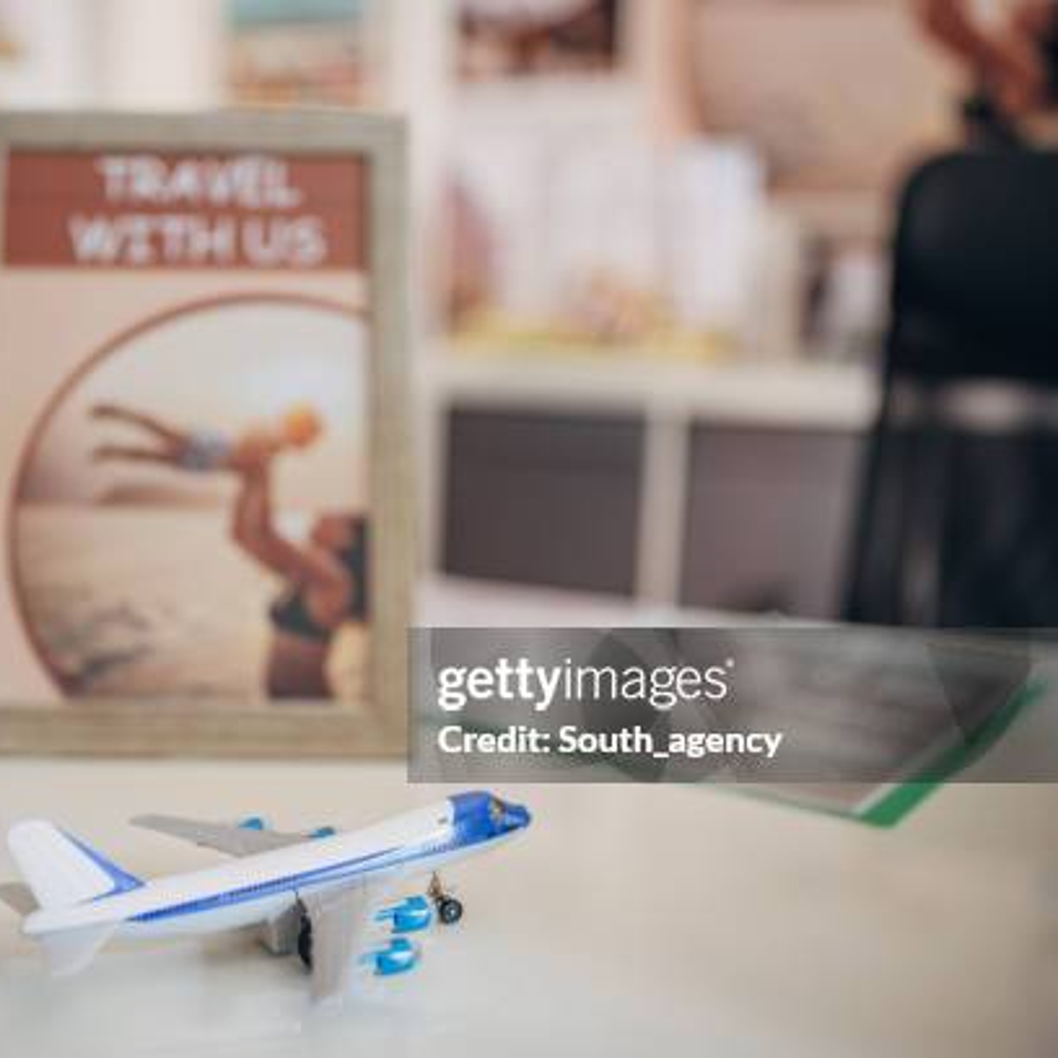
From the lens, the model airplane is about 73.4 centimeters away.
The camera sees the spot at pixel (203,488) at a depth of 94.4 centimeters.
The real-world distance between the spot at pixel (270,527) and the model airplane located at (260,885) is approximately 23.6 centimeters.
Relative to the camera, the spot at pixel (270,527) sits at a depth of 94.2 centimeters.
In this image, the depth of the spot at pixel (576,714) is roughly 85.7 centimeters.
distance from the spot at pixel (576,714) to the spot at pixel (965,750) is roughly 18.0 centimeters
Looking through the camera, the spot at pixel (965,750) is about 92.9 centimeters away.
